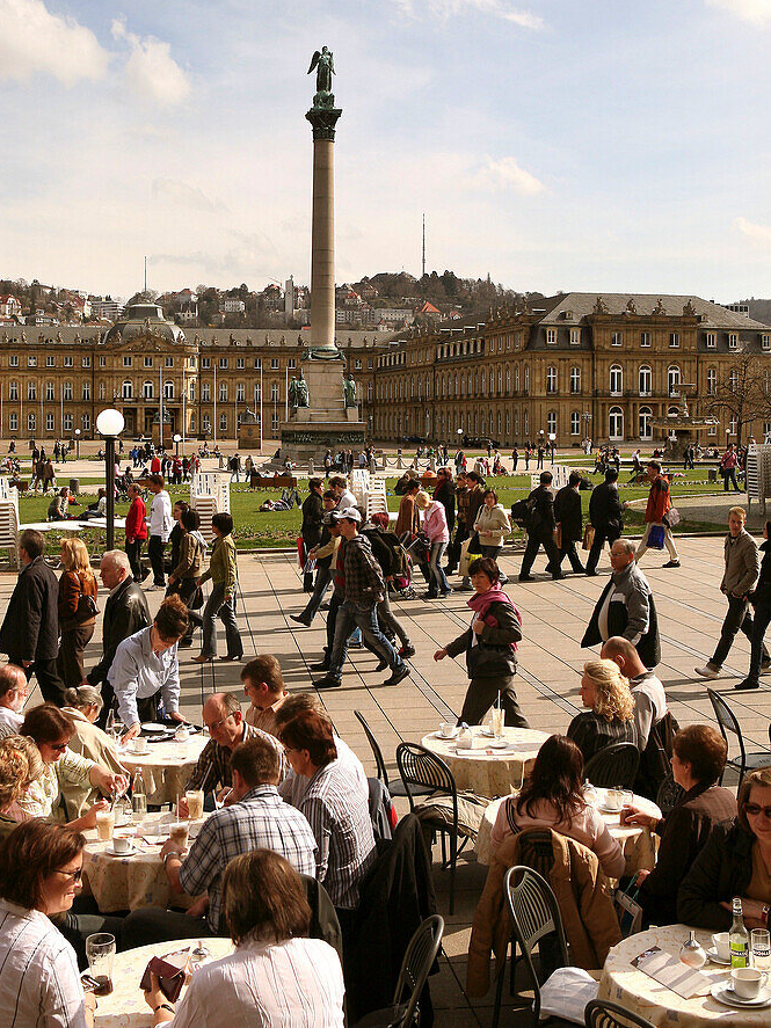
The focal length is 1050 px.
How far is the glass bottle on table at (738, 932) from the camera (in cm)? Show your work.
Endpoints: (737, 896), (740, 968)
True size ≈ 27.4 cm
Size in pixels = √((740 - 737)² + (968 - 896)²) = 72 px
Distance = focal length · true size / size in pixels = 1050 · 27.4 / 72 = 399.6 cm
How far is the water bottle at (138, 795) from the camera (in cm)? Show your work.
Endpoints: (138, 767), (139, 817)
True size ≈ 26.9 cm
Size in pixels = √((139 - 138)² + (817 - 767)²) = 50 px
Distance = focal length · true size / size in pixels = 1050 · 26.9 / 50 = 564.9 cm
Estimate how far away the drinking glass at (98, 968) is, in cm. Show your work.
Endpoints: (101, 932), (101, 996)
True size ≈ 23.9 cm
Size in pixels = 996 - 932 = 64 px
Distance = focal length · true size / size in pixels = 1050 · 23.9 / 64 = 392.1 cm
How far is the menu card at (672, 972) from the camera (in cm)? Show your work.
Endpoints: (638, 954), (706, 994)
True size ≈ 30.4 cm
Size in pixels = √((706 - 638)² + (994 - 954)²) = 79 px
Distance = focal length · true size / size in pixels = 1050 · 30.4 / 79 = 404.1 cm
